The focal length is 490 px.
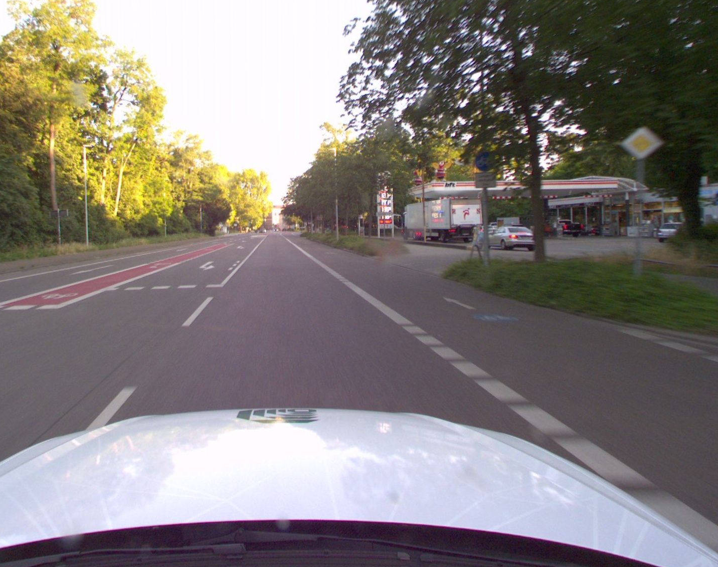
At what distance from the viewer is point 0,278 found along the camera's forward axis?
54.2ft

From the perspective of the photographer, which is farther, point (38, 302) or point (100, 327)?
point (38, 302)

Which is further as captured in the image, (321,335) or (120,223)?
(120,223)

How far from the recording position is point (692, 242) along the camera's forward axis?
726 inches

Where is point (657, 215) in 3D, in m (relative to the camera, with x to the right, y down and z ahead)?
(25.13, -6.17, 47.44)

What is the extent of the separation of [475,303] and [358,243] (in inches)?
884

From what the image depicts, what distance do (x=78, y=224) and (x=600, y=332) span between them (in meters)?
37.7

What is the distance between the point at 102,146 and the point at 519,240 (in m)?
37.0

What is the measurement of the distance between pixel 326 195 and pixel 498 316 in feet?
109

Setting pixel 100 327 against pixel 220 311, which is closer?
pixel 100 327

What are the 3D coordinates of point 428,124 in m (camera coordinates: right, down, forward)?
(1.86, -4.48, 14.00)

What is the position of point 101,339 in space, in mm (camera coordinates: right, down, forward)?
(-3657, 807, 6447)

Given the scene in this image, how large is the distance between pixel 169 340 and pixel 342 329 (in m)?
2.52

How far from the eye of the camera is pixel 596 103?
1042cm

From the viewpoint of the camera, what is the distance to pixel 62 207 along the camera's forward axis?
35.7m

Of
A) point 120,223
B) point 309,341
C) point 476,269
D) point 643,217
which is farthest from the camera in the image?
point 643,217

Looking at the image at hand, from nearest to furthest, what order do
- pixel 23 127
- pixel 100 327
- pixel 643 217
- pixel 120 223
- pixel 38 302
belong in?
pixel 100 327, pixel 38 302, pixel 23 127, pixel 120 223, pixel 643 217

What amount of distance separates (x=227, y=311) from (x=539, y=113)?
824 centimetres

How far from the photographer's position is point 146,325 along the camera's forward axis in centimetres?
741

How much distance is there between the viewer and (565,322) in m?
8.46

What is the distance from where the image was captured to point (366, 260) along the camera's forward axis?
2338 cm

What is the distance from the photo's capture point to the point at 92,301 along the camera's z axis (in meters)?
10.0

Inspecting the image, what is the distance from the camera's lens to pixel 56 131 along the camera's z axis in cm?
3239
